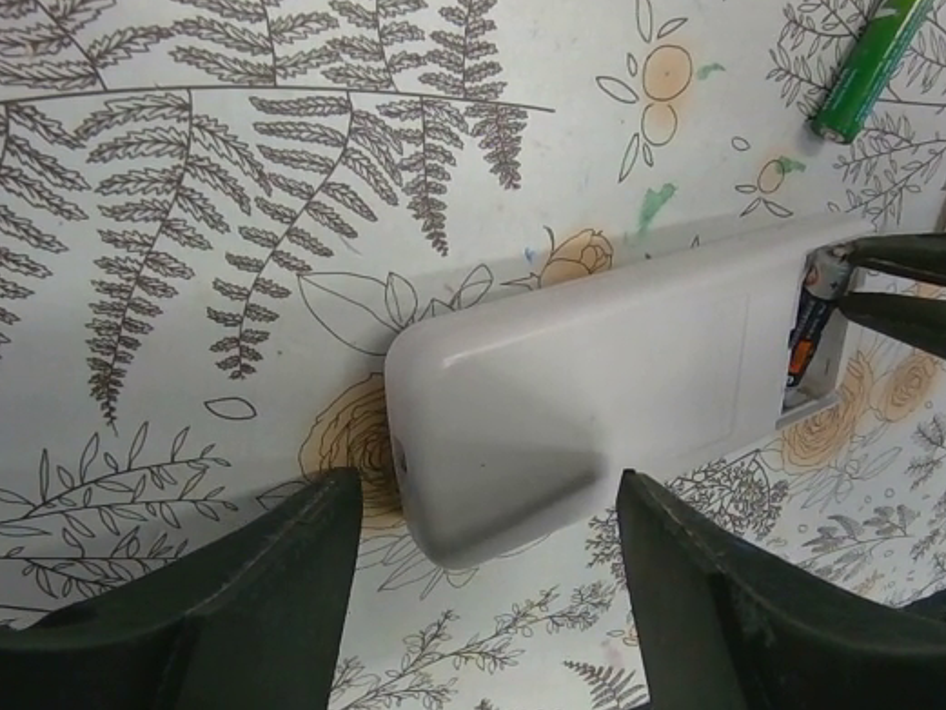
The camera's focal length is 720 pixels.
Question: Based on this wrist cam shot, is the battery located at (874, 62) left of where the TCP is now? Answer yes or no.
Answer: No.

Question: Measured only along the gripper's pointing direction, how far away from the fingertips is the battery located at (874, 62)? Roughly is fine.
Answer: Approx. 8 cm.

